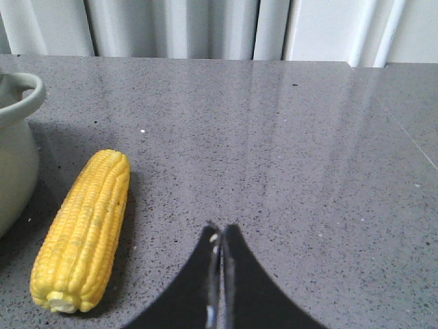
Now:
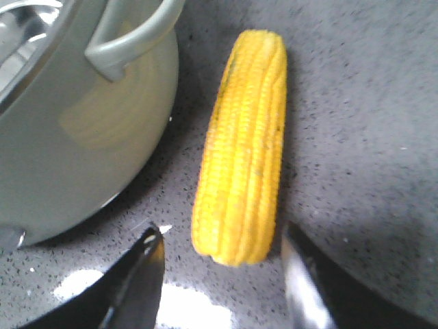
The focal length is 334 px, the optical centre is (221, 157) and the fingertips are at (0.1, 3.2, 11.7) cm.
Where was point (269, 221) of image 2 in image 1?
[104, 263]
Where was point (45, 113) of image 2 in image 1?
out of view
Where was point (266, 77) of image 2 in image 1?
[111, 172]
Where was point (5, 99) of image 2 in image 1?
out of view
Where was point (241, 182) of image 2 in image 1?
[81, 229]
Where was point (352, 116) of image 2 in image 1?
[178, 206]
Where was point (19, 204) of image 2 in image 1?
out of view
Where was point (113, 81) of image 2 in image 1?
out of view
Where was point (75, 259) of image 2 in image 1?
out of view
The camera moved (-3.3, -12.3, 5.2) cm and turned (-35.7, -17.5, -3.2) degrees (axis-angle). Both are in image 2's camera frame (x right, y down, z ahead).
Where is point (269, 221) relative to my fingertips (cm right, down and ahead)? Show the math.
Same point in image 1: (104, 263)
Lens distortion: small
Corrected for the turn = (104, 263) rotated by (35.7, 17.5, 3.2) degrees = (214, 43)
Parallax in y = 43 - 221 = -178 px
Pixels from centre = 43 - 157 = -114 px
Depth = (focal length * move down - pixels from centre * move ahead) / parallax = (334 * (-12.3) - (-114) * 5.2) / (-178) = (-4108.2 - (-592.8)) / (-178) = -3515.4 / (-178) = 19.7 cm
Right of the camera = (x - centre x) * depth / focal length = (269 - 221) * 19.7 / 334 = 2.8 cm
Down from the camera = (y - centre y) * depth / focal length = (221 - 157) * 19.7 / 334 = 3.8 cm
Offset = (right, down, depth) - fingertips = (2.8, 3.8, 19.7) - (0.1, 3.2, 11.7) = (2.7, 0.6, 8.0) cm
Between the fingers? no
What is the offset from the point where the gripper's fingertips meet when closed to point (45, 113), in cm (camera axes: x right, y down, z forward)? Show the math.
Same point in image 1: out of view, so can't triangulate
Depth by eye ~ 14.3 cm
Right of the camera = (x - centre x) * depth / focal length = (45 - 221) * 14.3 / 334 = -7.5 cm
Down from the camera = (y - centre y) * depth / focal length = (113 - 157) * 14.3 / 334 = -1.9 cm
Offset = (right, down, depth) - fingertips = (-7.5, -1.9, 14.3) - (0.1, 3.2, 11.7) = (-7.6, -5.1, 2.6) cm
Between the fingers? no
